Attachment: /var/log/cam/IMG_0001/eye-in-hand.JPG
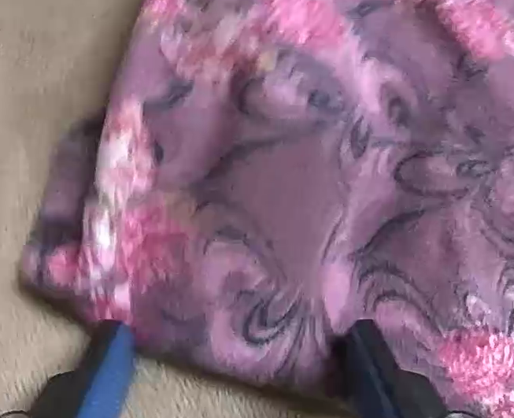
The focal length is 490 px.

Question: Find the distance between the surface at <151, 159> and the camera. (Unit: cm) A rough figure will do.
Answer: 12cm

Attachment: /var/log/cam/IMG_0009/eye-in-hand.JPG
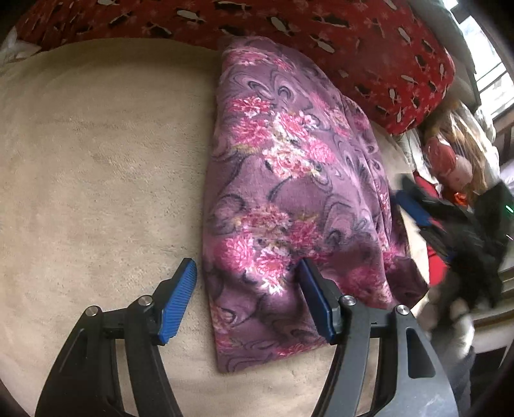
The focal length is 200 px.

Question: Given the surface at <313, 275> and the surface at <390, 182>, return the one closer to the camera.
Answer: the surface at <313, 275>

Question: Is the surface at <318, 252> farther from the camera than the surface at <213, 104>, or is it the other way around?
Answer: the surface at <213, 104>

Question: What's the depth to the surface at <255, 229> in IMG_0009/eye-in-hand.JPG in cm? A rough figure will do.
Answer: 10cm

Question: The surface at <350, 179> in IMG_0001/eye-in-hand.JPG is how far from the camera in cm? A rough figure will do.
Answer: 12cm

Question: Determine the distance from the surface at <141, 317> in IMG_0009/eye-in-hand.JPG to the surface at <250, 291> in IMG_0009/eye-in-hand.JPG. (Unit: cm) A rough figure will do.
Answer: 6cm

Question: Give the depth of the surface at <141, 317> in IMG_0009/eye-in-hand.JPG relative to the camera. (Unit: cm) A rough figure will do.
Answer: 6cm

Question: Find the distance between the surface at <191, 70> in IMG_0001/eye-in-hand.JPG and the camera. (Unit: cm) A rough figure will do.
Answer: 12cm

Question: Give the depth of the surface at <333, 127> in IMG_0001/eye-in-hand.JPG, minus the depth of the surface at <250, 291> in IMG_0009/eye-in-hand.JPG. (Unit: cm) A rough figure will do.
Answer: 3cm

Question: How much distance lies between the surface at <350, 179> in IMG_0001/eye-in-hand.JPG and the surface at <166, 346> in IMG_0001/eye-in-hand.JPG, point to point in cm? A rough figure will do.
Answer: 6cm

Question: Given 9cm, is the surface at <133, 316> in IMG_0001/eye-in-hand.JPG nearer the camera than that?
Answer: no

